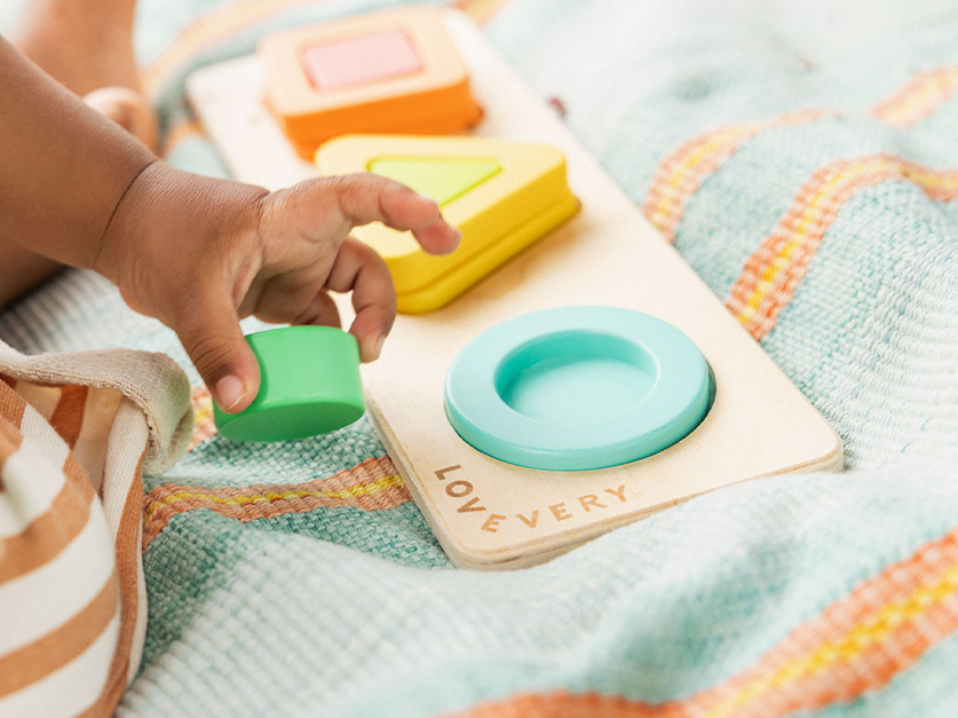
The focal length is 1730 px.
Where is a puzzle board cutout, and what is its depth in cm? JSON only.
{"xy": [544, 278], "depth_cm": 59.0}
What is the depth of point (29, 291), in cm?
65.6
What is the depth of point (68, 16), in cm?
73.5
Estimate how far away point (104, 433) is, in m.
0.509
